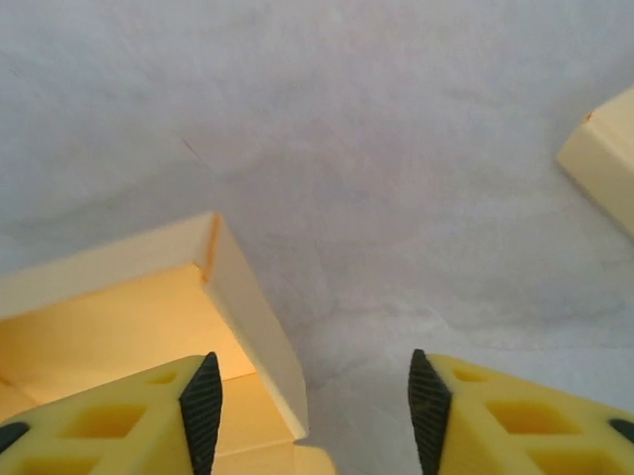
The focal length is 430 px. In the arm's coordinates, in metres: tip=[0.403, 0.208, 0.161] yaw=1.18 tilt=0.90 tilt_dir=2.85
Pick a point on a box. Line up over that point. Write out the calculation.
Box: at (610, 156)
Where the gripper would land: (350, 397)
Gap right in the picture ≈ 0.140 m
Gap up in the picture ≈ 0.110 m
Picture right, in the arm's axes = (cos(yaw), sin(yaw)) = (cos(1.18), sin(1.18)) = (0.381, 0.925)
Picture up, in the arm's axes = (-sin(yaw), cos(yaw)) = (-0.925, 0.381)
Move = gap right × picture right + gap up × picture up = 0.140 × (0.381, 0.925) + 0.110 × (-0.925, 0.381) = (-0.048, 0.171) m
Target = tip + move = (0.403, 0.208) + (-0.048, 0.171) = (0.355, 0.379) m
Distance to move = √((-0.048)² + 0.171²) = 0.178 m
Already lined up (within 0.02 m)? 0.178 ≥ 0.02, so no
